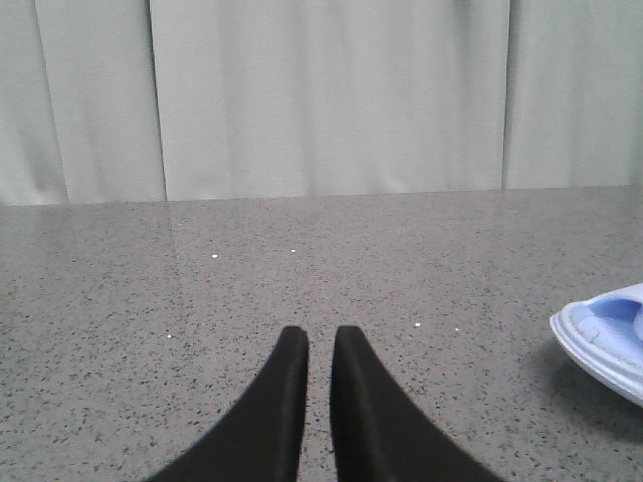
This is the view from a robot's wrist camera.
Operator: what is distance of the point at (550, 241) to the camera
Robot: 0.474 m.
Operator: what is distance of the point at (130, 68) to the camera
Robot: 0.568 m.
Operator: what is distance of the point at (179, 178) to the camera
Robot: 0.611 m.
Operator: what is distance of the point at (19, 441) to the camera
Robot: 0.241 m.
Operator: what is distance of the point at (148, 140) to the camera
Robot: 0.597 m.
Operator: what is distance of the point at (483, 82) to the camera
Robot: 0.609 m.
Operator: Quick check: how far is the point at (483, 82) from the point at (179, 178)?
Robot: 0.391 m.
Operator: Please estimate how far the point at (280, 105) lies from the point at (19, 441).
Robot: 0.443 m.
